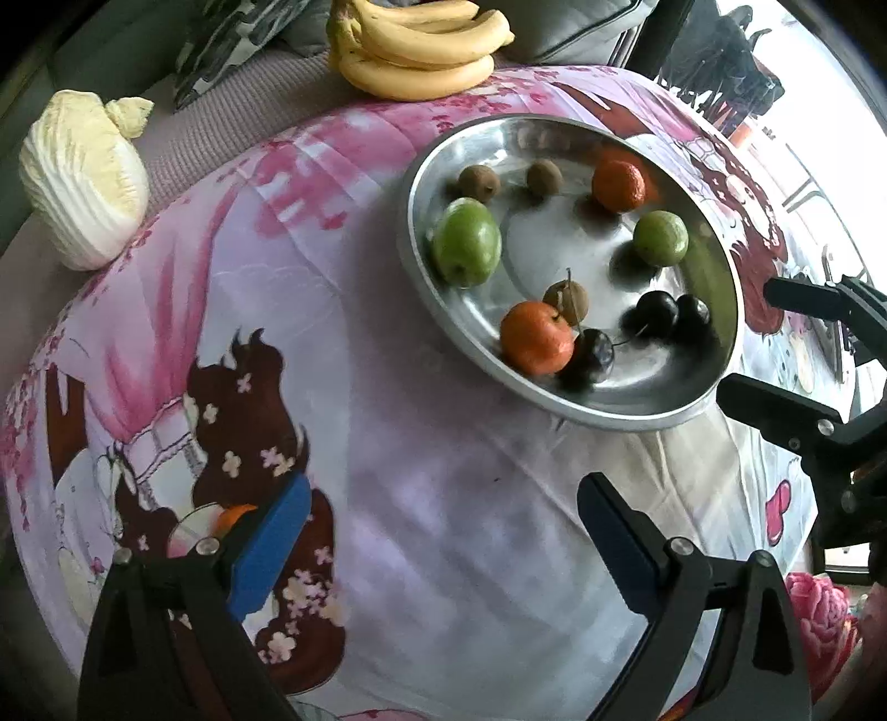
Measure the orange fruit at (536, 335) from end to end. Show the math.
True size ≈ 3.6 cm
Endpoints: (536, 301), (536, 375)
Apparent size = 375 - 301 = 74 px
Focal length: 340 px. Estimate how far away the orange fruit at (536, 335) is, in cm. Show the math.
Depth = focal length · true size / apparent size = 340 · 3.6 / 74 = 16.5 cm
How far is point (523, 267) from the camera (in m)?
0.194
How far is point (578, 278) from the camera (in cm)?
19.6
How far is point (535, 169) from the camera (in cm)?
19.7
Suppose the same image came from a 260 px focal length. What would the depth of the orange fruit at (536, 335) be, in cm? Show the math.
Depth = focal length · true size / apparent size = 260 · 3.6 / 74 = 12.6 cm
